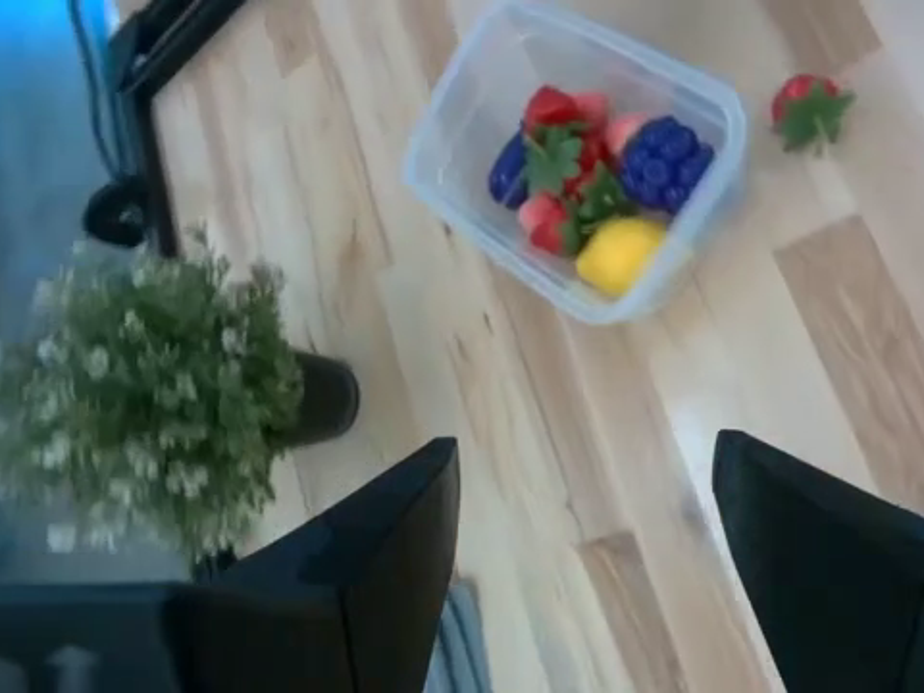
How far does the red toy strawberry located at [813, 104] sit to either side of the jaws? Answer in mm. right by 130 mm
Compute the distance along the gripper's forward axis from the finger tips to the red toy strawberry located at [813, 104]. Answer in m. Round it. 0.23 m
